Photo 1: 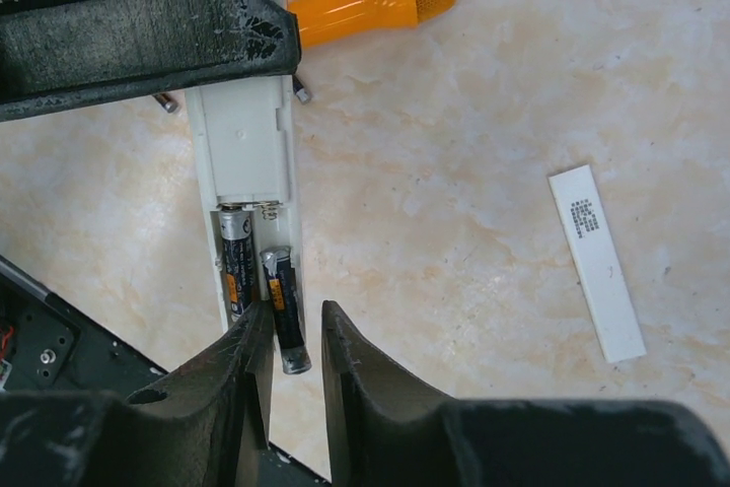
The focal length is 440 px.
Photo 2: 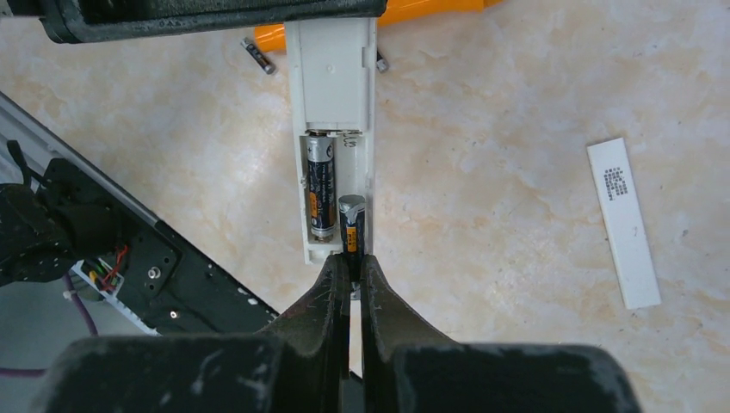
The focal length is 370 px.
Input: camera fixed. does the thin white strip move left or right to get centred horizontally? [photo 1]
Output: Left.
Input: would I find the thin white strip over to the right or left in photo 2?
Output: Right.
